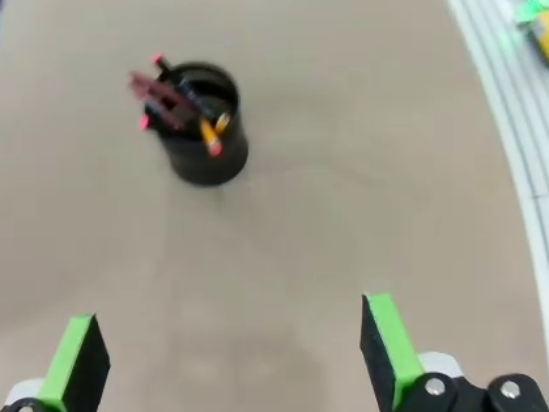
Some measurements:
the spot at pixel column 55, row 131 z-depth	49 centimeters.
distance camera to the spot at pixel column 536, row 224	59 centimeters.
depth of the spot at pixel column 218, row 406	40 centimeters.
